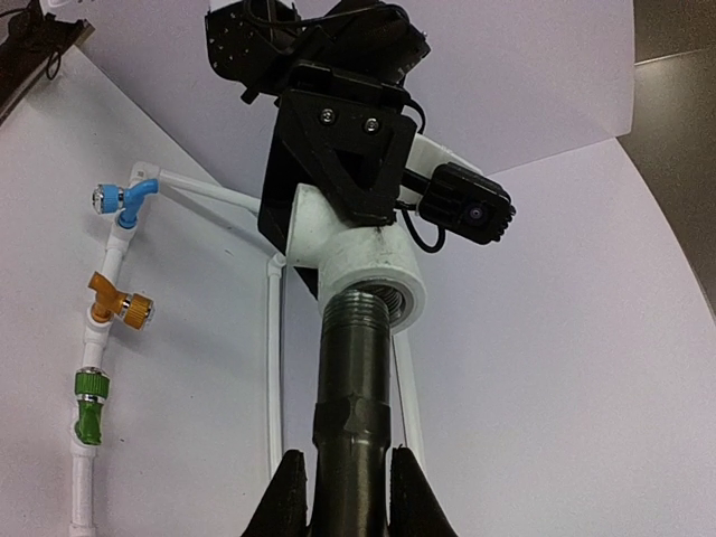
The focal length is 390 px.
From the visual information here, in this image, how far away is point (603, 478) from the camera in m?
0.491

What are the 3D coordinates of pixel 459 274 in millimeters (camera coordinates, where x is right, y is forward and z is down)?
(237, 811, 11)

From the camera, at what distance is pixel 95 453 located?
0.387 metres

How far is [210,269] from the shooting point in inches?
28.67

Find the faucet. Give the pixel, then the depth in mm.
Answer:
[103, 298], 366 mm

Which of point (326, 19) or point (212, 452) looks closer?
point (326, 19)

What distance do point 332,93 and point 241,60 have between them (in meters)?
0.115

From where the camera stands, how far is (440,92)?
700 mm

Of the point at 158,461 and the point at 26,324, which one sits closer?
the point at 26,324

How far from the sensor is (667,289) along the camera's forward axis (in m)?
0.577

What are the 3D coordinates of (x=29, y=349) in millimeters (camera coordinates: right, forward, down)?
(-388, 349, 97)

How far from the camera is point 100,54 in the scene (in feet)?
1.768

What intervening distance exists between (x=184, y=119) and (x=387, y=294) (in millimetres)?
741

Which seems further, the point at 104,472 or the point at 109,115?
the point at 109,115

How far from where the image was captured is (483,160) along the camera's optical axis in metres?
0.857

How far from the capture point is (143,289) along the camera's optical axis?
1.833 ft

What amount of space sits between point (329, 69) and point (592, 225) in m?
0.759

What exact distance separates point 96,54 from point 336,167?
712mm
